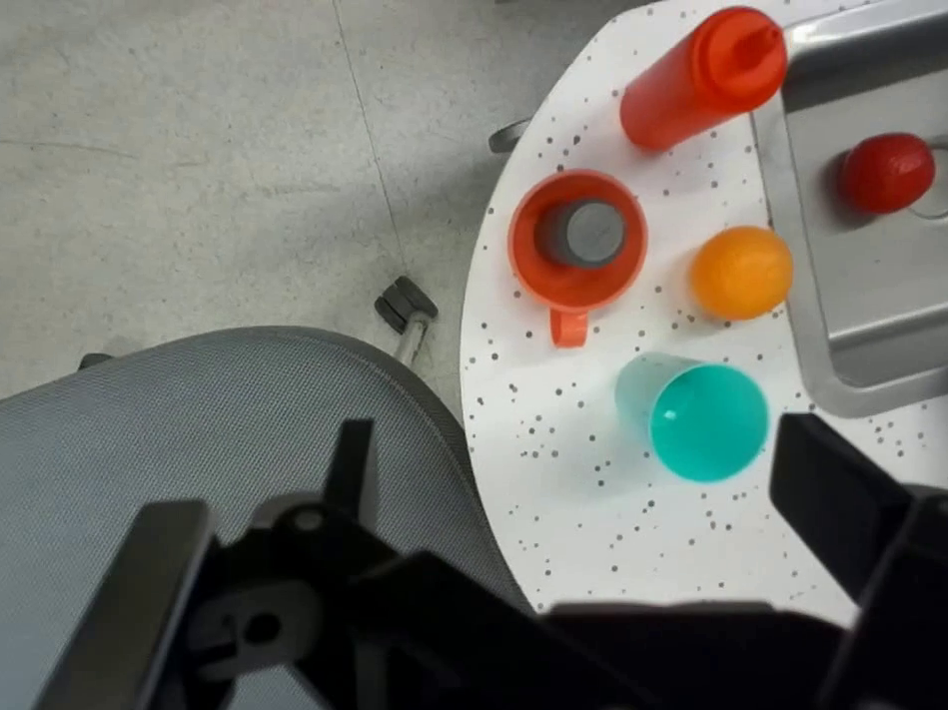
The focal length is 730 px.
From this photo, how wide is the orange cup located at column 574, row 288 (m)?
~0.058 m.

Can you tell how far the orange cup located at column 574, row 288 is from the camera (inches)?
~12.1 in.

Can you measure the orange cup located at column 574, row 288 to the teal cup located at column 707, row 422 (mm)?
~77 mm.

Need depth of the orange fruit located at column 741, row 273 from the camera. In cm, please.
~31.2 cm.

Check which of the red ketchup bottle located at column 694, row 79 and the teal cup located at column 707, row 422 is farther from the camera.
The teal cup.

